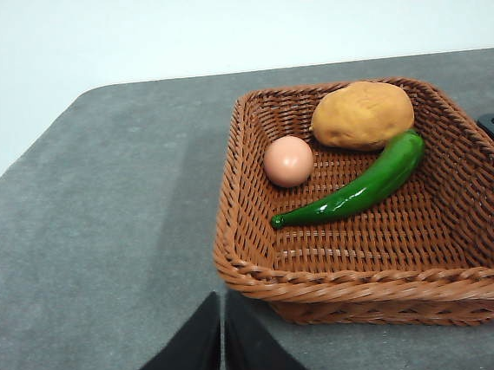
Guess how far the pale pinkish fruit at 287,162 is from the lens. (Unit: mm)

330 mm

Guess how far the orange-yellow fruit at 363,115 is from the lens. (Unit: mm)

356 mm

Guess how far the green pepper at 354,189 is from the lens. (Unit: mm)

304 mm

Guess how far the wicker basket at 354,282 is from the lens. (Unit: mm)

197 mm

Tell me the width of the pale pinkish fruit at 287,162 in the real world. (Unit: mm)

42 mm

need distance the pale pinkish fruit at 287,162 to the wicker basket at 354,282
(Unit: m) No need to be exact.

0.15 m

